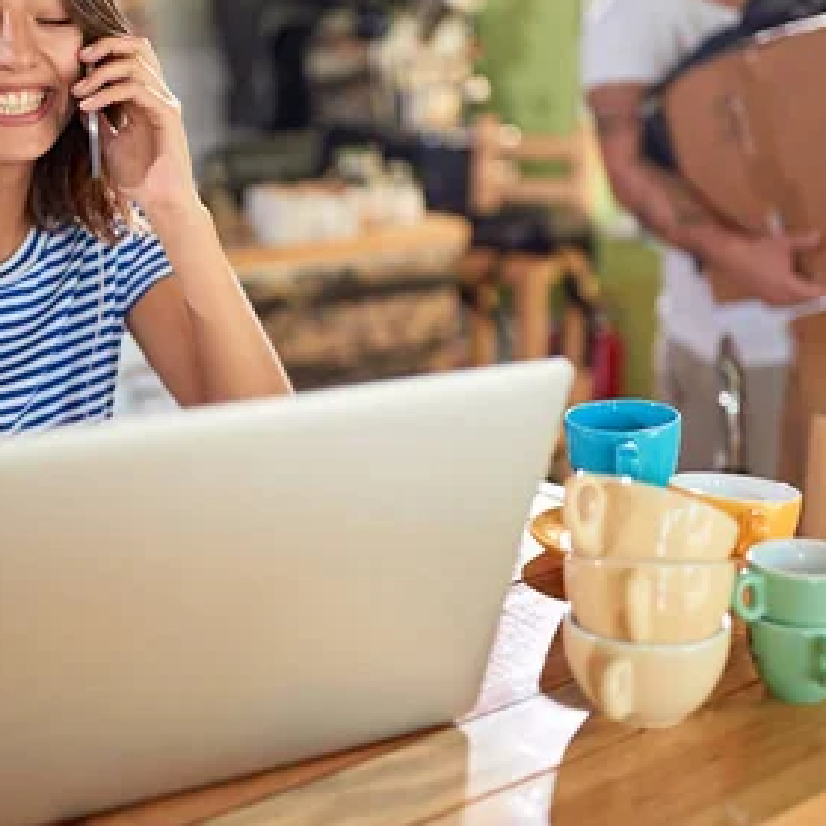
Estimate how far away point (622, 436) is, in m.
1.297
